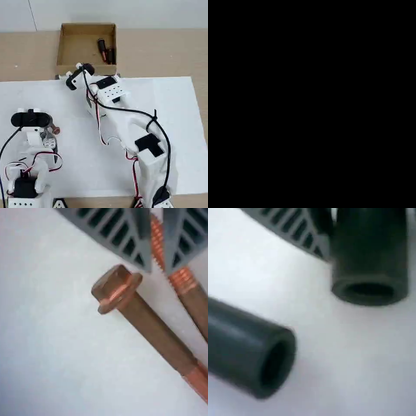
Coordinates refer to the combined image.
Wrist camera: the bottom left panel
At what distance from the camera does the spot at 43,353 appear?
Estimated at 16.1 cm.
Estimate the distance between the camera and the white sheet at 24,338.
Roughly 16.3 cm from the viewpoint.
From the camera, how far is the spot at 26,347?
Depth: 16.1 cm.
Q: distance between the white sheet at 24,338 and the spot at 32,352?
Roughly 1.4 cm.
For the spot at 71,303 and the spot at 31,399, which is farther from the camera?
My answer is the spot at 71,303.
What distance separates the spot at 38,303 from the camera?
Around 17.2 cm.
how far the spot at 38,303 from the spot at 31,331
I get 2.6 cm.
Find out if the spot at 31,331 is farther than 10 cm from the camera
Yes
